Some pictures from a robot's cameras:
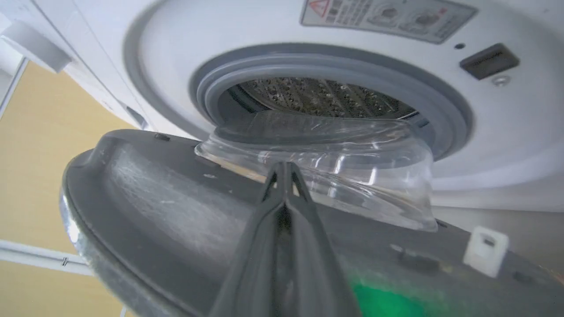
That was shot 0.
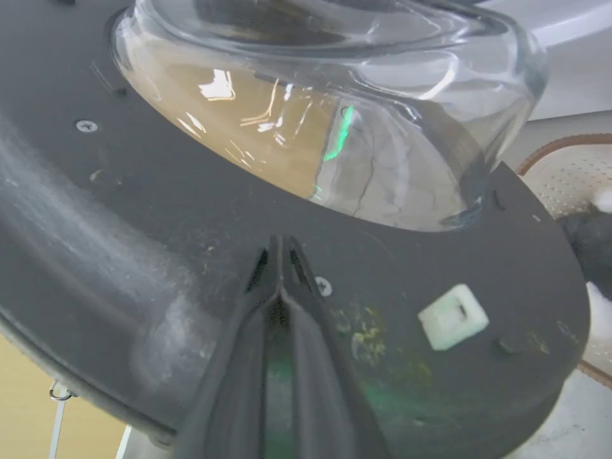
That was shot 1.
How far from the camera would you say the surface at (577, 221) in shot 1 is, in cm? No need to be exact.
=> About 41 cm
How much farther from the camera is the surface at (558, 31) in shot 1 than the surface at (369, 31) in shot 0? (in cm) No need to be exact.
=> 21 cm
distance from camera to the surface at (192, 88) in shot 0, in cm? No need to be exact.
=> About 24 cm
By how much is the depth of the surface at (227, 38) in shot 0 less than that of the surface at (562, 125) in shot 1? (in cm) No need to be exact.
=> 37 cm
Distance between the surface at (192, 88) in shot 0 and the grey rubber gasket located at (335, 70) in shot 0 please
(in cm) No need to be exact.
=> About 16 cm
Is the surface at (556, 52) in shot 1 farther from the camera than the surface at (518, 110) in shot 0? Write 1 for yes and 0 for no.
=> 1
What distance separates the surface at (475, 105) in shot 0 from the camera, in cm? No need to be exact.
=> About 17 cm
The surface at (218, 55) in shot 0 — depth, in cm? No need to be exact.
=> About 17 cm
